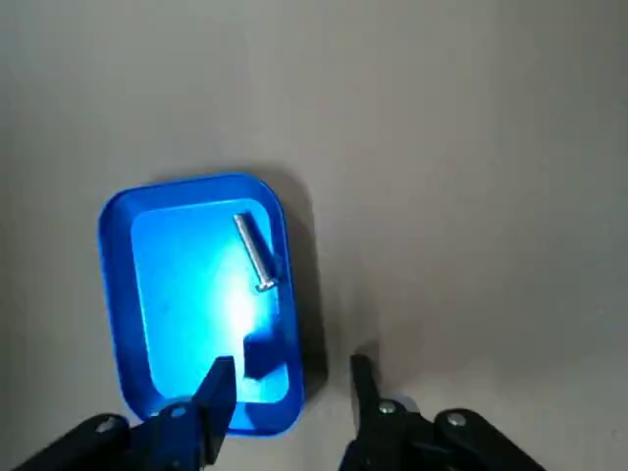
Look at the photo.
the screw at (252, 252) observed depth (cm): 15
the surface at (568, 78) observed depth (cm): 13
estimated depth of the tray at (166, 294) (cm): 17
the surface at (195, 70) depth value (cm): 16
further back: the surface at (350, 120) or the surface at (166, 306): surface at (166, 306)
